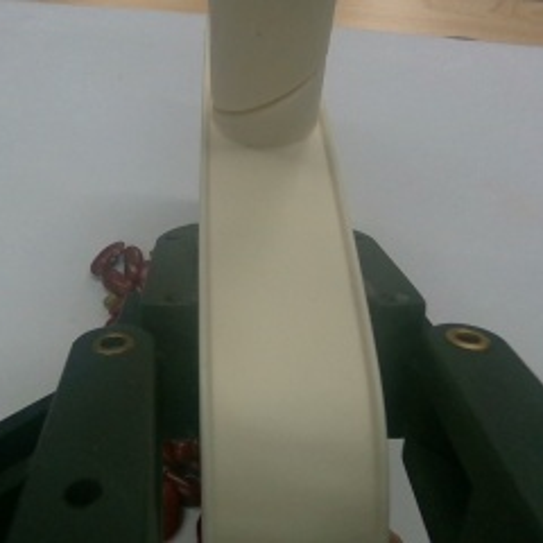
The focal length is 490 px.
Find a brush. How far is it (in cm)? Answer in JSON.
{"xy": [286, 374], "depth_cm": 7.0}
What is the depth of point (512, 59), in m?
0.276
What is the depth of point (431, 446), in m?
0.071
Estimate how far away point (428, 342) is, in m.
0.073
